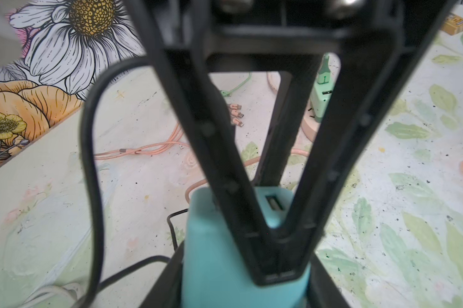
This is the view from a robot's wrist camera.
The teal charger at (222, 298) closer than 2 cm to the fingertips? no
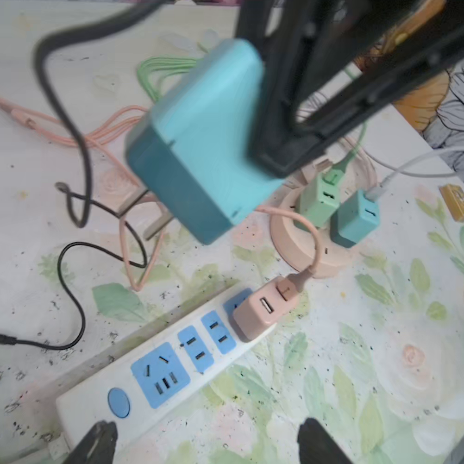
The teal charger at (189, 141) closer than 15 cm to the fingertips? yes
